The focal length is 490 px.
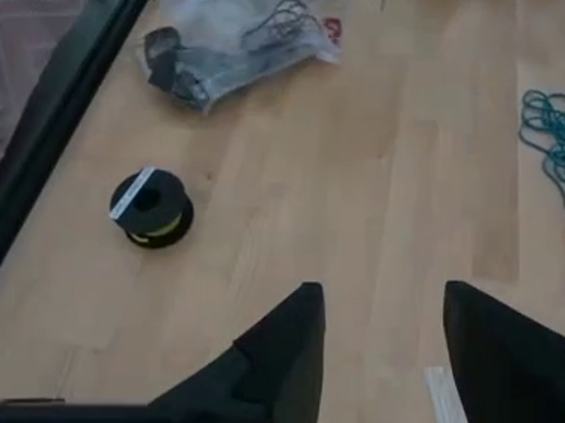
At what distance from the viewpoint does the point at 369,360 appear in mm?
400

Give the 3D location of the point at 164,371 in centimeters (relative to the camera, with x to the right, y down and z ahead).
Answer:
(-9.5, 13.2, 41.5)

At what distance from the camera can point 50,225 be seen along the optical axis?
49.7 cm

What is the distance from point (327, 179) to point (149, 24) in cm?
31.9

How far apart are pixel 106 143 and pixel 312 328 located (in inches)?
19.78

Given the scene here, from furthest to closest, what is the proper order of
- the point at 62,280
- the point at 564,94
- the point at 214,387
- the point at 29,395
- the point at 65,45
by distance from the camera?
1. the point at 65,45
2. the point at 564,94
3. the point at 62,280
4. the point at 29,395
5. the point at 214,387

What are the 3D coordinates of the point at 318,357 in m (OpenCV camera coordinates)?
(0.007, 0.028, 0.093)

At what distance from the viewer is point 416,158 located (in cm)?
49.5

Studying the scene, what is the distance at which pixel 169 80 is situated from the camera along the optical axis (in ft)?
1.773

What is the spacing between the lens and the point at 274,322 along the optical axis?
0.083 meters

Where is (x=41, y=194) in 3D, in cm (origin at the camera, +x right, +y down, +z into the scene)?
(-23.6, -1.6, 51.5)

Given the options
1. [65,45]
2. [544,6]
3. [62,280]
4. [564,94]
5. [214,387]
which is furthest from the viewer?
[65,45]

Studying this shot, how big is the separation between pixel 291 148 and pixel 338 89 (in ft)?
0.317

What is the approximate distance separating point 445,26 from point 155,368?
0.506m

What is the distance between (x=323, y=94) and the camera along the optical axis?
55.1 centimetres

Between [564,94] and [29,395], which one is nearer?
[29,395]

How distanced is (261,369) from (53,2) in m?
1.554

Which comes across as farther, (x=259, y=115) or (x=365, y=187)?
(x=259, y=115)

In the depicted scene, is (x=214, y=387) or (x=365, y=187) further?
(x=365, y=187)

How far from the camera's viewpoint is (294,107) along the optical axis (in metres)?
0.544

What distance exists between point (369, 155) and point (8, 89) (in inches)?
45.18

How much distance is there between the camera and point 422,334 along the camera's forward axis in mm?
406

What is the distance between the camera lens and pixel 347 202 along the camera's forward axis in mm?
478
